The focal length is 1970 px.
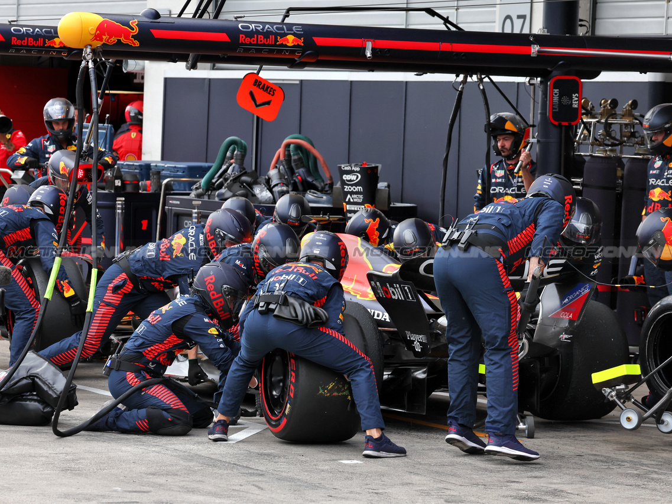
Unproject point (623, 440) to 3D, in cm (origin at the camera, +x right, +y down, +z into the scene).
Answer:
(198, 130, 1357)

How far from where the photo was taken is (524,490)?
10.3m

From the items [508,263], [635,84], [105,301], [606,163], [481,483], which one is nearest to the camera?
[481,483]

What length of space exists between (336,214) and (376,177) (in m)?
0.87

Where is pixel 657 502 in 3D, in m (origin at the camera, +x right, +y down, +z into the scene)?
(1.62, 1.26, 9.94)

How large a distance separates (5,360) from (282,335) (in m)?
7.90

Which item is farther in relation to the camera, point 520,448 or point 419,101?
point 419,101

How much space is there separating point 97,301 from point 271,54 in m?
2.42

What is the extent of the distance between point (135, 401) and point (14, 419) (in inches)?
32.6

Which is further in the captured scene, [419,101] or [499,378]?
[419,101]

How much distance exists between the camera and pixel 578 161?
18.4 meters

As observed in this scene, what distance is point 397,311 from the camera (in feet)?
44.9

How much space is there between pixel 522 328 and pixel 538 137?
5.05 m

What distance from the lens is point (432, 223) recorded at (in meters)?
29.5

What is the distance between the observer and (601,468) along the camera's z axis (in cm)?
1157

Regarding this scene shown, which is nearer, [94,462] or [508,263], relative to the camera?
[94,462]

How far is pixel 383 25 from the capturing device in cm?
3328

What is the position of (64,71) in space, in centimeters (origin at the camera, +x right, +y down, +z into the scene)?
(-619, -412, 4495)

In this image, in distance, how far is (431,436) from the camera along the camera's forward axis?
13561mm

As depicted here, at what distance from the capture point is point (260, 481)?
1017 centimetres

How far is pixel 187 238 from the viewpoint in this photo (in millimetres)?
15182

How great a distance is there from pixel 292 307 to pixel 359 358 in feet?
1.97

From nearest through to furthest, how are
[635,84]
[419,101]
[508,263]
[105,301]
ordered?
[508,263], [105,301], [635,84], [419,101]
